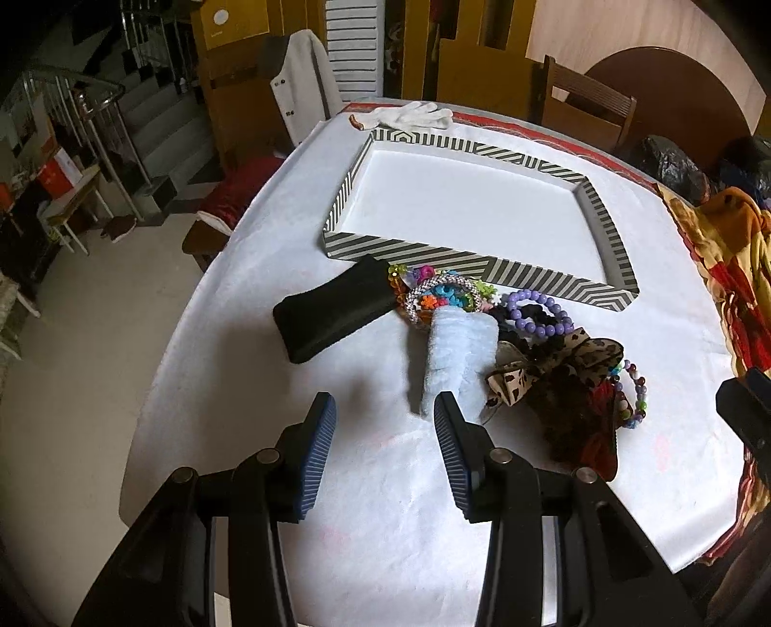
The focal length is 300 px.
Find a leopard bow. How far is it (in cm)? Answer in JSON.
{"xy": [520, 375], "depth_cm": 17.6}
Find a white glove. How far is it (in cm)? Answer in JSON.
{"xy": [409, 116], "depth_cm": 44.4}
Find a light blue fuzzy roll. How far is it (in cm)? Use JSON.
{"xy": [458, 356], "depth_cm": 19.2}
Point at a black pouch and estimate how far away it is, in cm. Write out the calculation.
Pixel: (337, 309)
Opposite edges: (281, 337), (388, 281)
Size in pixels = sqrt((388 - 281)**2 + (337 - 281)**2) = 121 px
True size ~ 9.5 cm
Depth = focal length * true size / size in pixels = 300 * 9.5 / 121 = 23.6 cm
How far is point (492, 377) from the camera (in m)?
0.178
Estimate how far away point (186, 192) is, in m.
1.584
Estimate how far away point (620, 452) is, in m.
0.187
